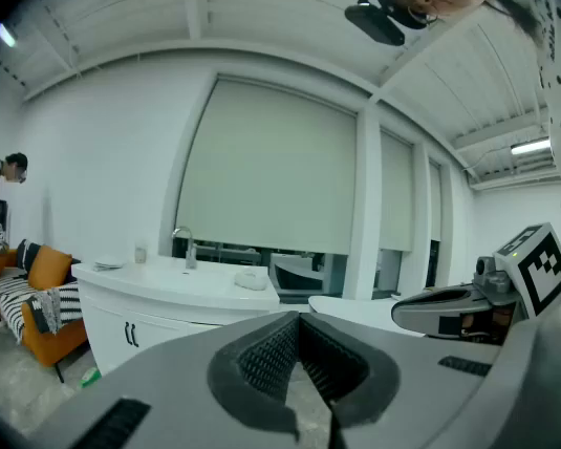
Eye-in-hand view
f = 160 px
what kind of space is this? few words White-walled indoor room with tall windows
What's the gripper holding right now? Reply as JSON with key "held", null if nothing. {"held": null}
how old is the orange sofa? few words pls Can't tell from a photo.
Determine the distance from the surface at (278, 90) to the spot located at (168, 309). about 1.93 m
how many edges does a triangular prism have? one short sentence A triangular prism has nine edges.
Is the curved tap located at (190, 259) more distant from the camera than 0.5 m? Yes or no? yes
